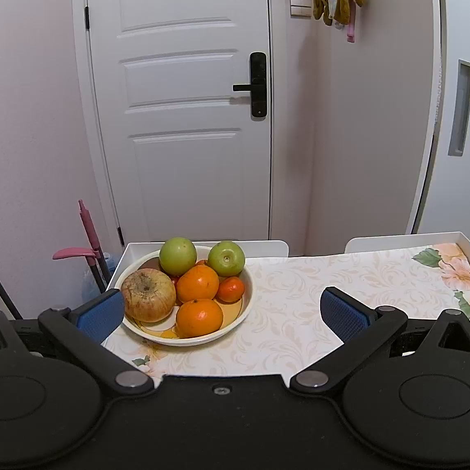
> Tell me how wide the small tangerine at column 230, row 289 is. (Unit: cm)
3.5
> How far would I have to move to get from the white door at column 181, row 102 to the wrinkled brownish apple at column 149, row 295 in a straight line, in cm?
103.4
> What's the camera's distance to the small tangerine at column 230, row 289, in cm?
41.2
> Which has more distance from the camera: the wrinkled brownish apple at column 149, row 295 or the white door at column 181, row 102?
white door
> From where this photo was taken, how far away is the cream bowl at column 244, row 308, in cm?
39.1
